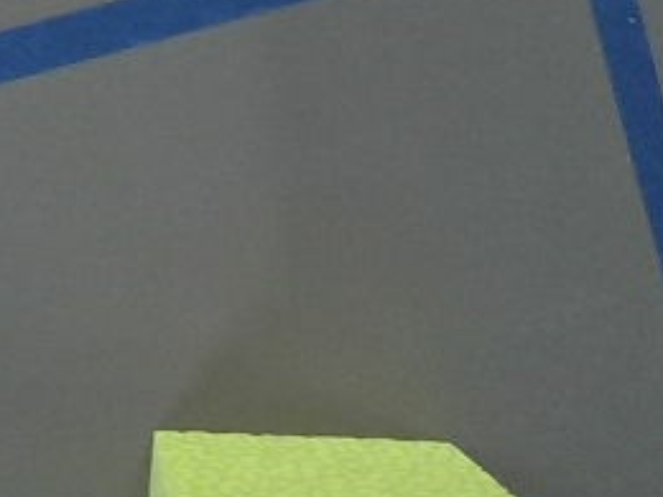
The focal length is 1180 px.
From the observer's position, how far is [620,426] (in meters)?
0.255

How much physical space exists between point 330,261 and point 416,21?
0.052 meters

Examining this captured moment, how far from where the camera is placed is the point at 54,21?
225 mm

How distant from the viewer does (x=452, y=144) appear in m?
0.243

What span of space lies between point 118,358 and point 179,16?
0.069 metres

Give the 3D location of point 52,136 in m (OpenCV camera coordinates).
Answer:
(-0.054, -0.022, 0.227)

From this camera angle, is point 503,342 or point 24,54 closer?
point 24,54

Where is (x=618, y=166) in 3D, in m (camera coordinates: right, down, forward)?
(0.059, -0.017, 0.250)

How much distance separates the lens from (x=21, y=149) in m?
0.226

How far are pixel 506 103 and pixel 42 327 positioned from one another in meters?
0.104

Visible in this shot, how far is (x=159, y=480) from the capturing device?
21.1 cm

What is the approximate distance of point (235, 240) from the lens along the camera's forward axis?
23.6cm

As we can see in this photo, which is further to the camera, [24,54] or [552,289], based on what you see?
[552,289]

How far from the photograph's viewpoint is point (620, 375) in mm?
254

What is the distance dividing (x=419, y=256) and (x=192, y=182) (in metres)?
0.049

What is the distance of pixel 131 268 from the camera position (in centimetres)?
23.2

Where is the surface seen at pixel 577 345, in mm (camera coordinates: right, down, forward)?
(50, 20, 252)

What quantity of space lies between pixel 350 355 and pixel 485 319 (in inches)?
1.14

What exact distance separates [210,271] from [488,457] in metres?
0.069

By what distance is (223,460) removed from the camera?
8.49 inches
